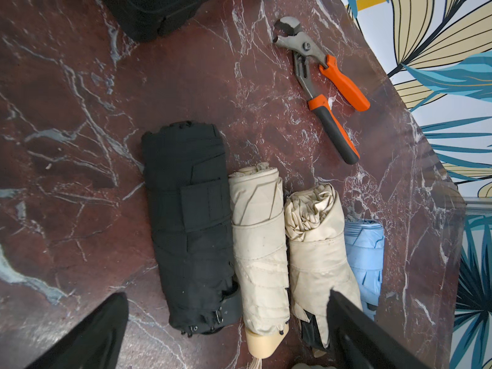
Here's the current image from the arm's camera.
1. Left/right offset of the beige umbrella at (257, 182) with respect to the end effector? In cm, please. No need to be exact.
3 centimeters to the right to line up with the beige umbrella at (257, 182).
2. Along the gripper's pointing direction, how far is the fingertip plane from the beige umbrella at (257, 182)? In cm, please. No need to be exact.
9 centimeters from the fingertips.
